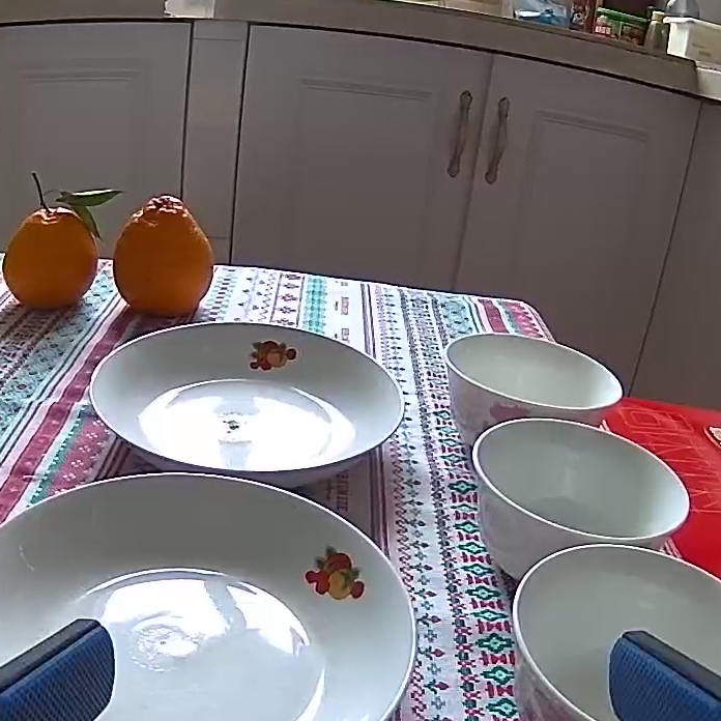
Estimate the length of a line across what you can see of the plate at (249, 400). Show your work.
True size ≈ 18.2 cm
Opposite edges: (93, 378), (399, 423)
Size in the image = √((399 − 93)² + (423 − 378)²) = 309 px
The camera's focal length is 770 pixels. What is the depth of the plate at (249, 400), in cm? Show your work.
Distance = focal length × true size / size in the image = 770 × 18.2 / 309 = 45.4 cm
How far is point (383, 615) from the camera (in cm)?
30.5
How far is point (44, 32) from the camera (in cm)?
101.9
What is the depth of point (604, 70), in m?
1.091
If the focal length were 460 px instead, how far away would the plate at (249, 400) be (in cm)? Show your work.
Distance = focal length × true size / size in the image = 460 × 18.2 / 309 = 27.1 cm
